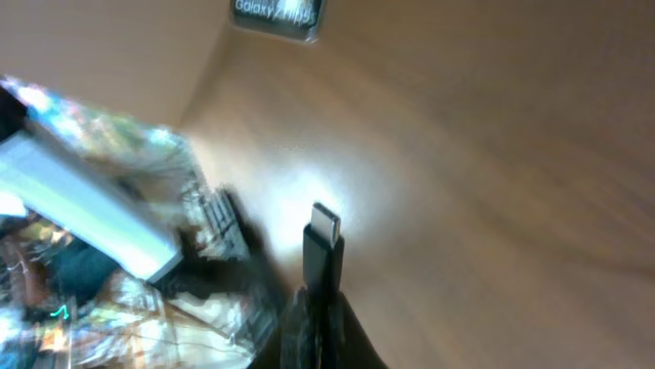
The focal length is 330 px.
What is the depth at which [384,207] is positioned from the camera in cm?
38.5

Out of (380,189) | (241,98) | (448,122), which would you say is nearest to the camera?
(448,122)

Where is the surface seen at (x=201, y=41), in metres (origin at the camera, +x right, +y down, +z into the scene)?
(-0.302, -0.346, 0.807)

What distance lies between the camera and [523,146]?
0.967ft

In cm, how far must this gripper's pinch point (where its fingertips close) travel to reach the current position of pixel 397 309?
28.4

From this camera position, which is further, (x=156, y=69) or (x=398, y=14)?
(x=156, y=69)

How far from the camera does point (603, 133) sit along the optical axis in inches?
10.13

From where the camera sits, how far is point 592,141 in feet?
0.856

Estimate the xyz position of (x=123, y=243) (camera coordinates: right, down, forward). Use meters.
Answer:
(-0.218, 0.065, 0.357)

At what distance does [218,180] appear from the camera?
0.680m

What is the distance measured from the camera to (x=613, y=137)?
0.827ft

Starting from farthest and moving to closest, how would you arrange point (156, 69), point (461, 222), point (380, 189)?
1. point (156, 69)
2. point (380, 189)
3. point (461, 222)

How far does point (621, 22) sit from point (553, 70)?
0.053 meters

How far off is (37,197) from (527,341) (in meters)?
0.440

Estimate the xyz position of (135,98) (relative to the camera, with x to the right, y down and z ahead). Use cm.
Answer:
(-46.8, -20.9, 81.7)

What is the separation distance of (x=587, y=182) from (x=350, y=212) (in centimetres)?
24.0

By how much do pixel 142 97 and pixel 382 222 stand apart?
0.728 metres

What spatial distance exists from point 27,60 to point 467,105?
0.854 m

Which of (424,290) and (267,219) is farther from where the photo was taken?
(267,219)

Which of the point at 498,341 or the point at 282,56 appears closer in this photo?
the point at 498,341

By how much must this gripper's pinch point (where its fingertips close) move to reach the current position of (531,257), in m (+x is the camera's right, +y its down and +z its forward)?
(0.172, 0.027, 0.179)

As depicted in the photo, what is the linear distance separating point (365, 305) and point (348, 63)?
0.326 meters

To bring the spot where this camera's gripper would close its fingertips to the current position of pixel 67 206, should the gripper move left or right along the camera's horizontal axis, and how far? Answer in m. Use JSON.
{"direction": "left", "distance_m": 0.245}

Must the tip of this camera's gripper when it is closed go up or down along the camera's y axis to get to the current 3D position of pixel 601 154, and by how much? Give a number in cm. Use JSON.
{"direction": "up", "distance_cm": 5.7}

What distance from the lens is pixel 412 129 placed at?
1.241ft

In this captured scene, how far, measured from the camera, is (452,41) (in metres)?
0.364

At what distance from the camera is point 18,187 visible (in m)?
0.287
